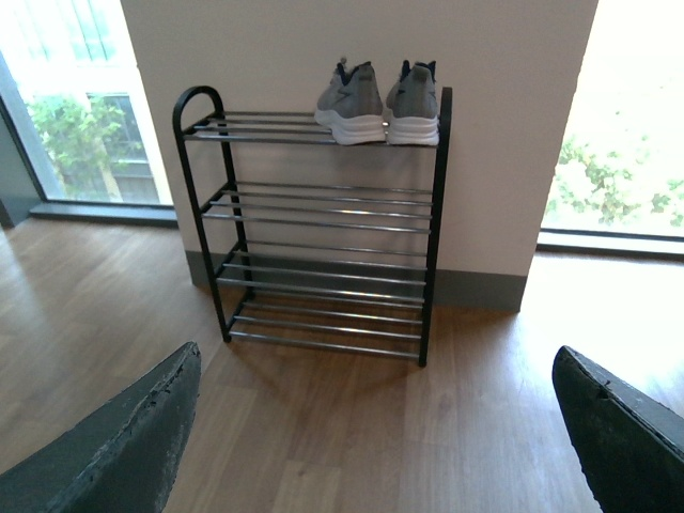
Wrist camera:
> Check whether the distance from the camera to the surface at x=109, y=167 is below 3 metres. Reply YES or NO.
YES
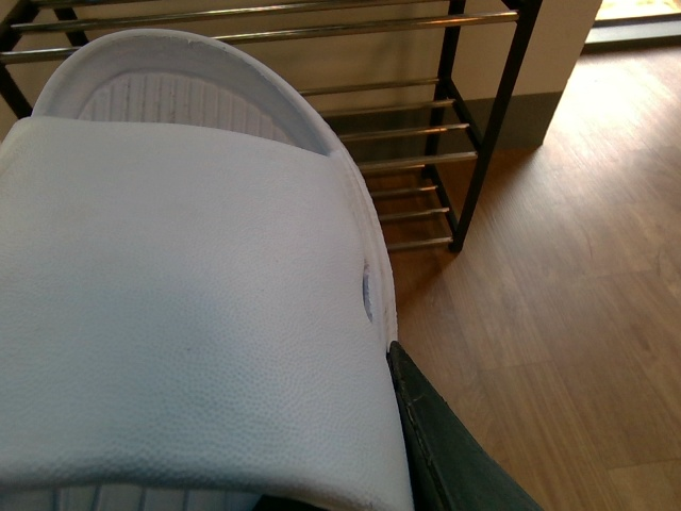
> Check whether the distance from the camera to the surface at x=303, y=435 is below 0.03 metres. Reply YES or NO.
NO
